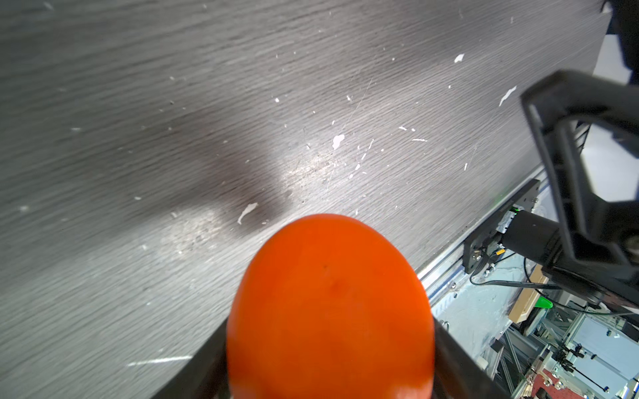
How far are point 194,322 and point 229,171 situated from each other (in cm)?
9.7

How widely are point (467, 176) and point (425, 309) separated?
25.1cm

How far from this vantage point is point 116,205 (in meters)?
0.104

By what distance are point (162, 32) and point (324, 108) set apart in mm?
85

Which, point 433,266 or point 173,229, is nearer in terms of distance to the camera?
point 173,229

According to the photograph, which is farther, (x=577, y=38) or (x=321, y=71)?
(x=577, y=38)

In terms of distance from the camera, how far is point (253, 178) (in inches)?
5.25

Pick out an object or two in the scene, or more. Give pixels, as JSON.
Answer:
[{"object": "bare orange", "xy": [328, 310]}]

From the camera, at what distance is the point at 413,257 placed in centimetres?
26.6

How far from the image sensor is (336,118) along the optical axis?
0.150 metres

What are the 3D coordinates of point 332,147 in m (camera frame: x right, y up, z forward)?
(0.005, 0.029, 0.155)

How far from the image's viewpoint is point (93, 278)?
10.8 cm

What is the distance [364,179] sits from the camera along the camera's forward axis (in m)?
0.181

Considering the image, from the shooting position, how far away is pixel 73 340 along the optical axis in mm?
112

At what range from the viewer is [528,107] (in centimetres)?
7.7

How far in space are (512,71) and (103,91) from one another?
34.5 centimetres

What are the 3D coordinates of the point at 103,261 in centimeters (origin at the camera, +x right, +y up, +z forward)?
(-10.8, -3.2, 10.8)

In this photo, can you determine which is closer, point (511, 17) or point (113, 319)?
point (113, 319)
